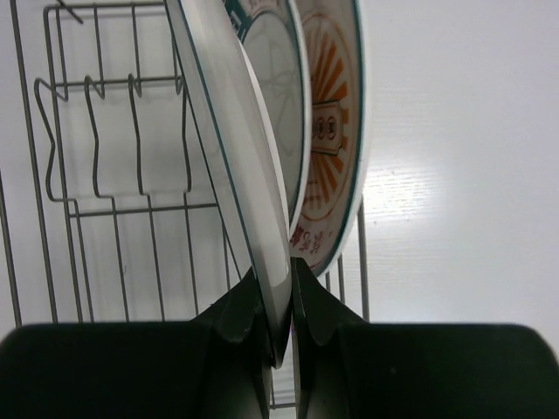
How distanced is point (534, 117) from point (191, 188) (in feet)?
1.101

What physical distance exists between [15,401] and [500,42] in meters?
0.413

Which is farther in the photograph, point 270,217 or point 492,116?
point 492,116

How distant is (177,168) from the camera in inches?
12.18

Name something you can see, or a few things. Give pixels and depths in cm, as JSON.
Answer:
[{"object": "white plate", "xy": [235, 149], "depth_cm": 8.9}]

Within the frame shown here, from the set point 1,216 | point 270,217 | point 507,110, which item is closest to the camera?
point 270,217

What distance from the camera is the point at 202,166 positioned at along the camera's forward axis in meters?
0.310

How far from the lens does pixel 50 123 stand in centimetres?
30.0

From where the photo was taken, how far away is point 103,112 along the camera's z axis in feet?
0.990

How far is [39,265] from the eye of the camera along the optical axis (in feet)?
1.016

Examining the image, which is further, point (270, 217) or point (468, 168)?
point (468, 168)

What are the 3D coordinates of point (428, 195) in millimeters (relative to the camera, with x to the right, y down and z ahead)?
(137, -18, 329)

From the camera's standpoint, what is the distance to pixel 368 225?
1.073 feet

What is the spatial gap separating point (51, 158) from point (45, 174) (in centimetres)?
1.5

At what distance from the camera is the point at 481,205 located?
1.093 ft

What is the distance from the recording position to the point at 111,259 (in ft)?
1.026

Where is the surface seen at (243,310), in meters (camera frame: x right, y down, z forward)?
(-0.011, 0.024, 0.086)

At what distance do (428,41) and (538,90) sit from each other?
11.9 cm
